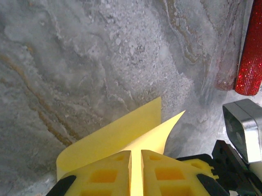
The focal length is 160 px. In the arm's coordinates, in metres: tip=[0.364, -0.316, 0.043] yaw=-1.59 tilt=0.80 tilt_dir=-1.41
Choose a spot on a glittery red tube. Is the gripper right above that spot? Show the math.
Glittery red tube: at (249, 53)
Going straight down, the gripper lands at: (108, 140)
Gap right in the image ~ 0.281 m
Gap up in the image ~ 0.050 m
Image right, in the arm's axes = (cos(yaw), sin(yaw)) = (cos(-1.59), sin(-1.59)) = (-0.019, -1.000)
Image up, in the arm's axes = (-sin(yaw), cos(yaw)) = (1.000, -0.019)
Move = gap right * image right + gap up * image up = 0.281 * (-0.019, -1.000) + 0.050 * (1.000, -0.019) = (0.045, -0.282) m
Target = tip + move = (0.364, -0.316) + (0.045, -0.282) = (0.409, -0.598) m
Length of the move = sqrt(0.045**2 + (-0.282)**2) = 0.286 m
Lined up (within 0.02 m)? 0.286 >= 0.02, so no
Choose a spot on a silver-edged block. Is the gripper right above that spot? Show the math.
Silver-edged block: at (241, 126)
Going straight down, the gripper lands at: (108, 140)
Gap right in the image ~ 0.083 m
Gap up in the image ~ 0.003 m
Image right, in the arm's axes = (cos(yaw), sin(yaw)) = (cos(-1.59), sin(-1.59)) = (-0.019, -1.000)
Image up, in the arm's axes = (-sin(yaw), cos(yaw)) = (1.000, -0.019)
Move = gap right * image right + gap up * image up = 0.083 * (-0.019, -1.000) + 0.003 * (1.000, -0.019) = (0.001, -0.083) m
Target = tip + move = (0.364, -0.316) + (0.001, -0.083) = (0.365, -0.399) m
Length of the move = sqrt(0.001**2 + (-0.083)**2) = 0.083 m
Lined up (within 0.02 m)? 0.083 >= 0.02, so no
